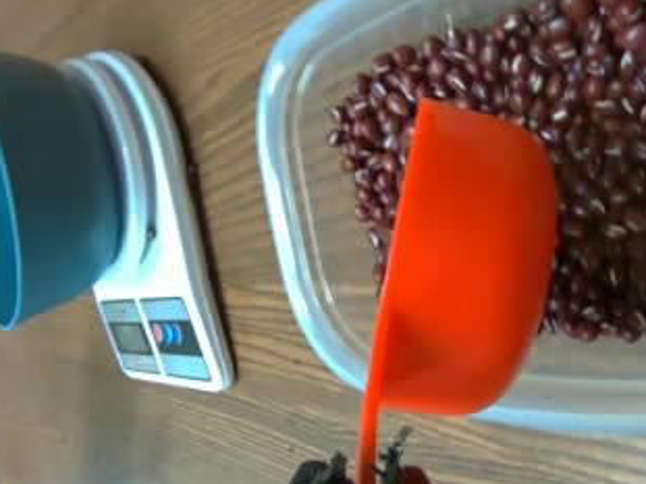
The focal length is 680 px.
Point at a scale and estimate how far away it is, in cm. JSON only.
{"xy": [154, 289], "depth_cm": 42.1}
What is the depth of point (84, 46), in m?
0.49
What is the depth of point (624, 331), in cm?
17.1
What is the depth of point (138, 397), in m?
0.54
